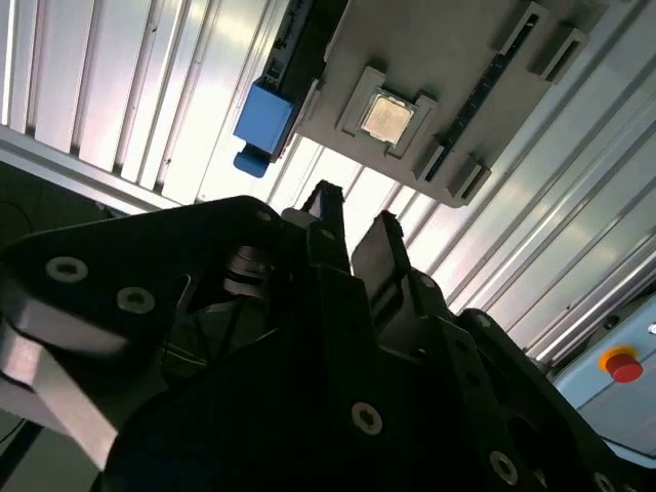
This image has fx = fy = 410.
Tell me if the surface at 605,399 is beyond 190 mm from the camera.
Yes
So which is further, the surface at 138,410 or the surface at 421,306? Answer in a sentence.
Between the surface at 138,410 and the surface at 421,306, the one lying at greater depth is the surface at 421,306.
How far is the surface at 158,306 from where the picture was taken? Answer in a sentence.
The surface at 158,306 has a depth from the camera of 73 mm.
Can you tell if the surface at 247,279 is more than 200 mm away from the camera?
No
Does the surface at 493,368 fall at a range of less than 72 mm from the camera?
No
